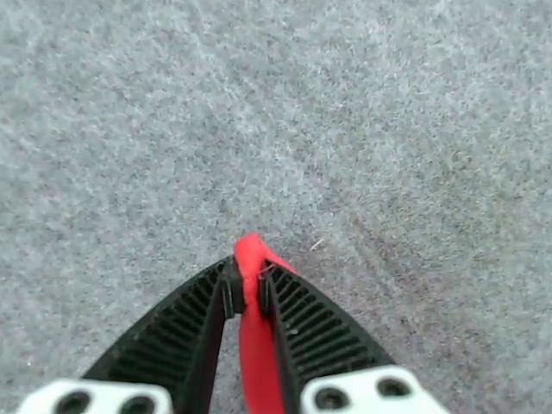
[request] Depth of the point at 47,313 from the viewer (cm)? Answer in JSON.
[reply] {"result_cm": 14.7}
[request] What's the spatial distance between the point at 291,107 and the point at 343,287 (cm)? Answer in JSON.
[reply] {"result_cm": 7.5}
[request] Tell me how far into the scene the point at 45,206 sits, measured from the camera. (in cm) Answer in JSON.
[reply] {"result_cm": 14.4}
[request] What depth does the camera see the point at 291,107 at (cm)? Answer in JSON.
[reply] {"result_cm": 15.1}
[request] What's the z-distance of the point at 438,276 from the camera (cm)? Answer in JSON.
[reply] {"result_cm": 16.3}
[request] Let me check the distance from the point at 178,229 to the point at 47,313. (in cm) Answer in JSON.
[reply] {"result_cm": 5.7}
[request] how far away is the point at 178,229 from the camera in this shot
(in cm) Answer in JSON.
[reply] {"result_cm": 14.9}
[request] Tell me how far into the scene the point at 444,90 sits, measured from the camera. (in cm) Answer in JSON.
[reply] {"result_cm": 15.8}
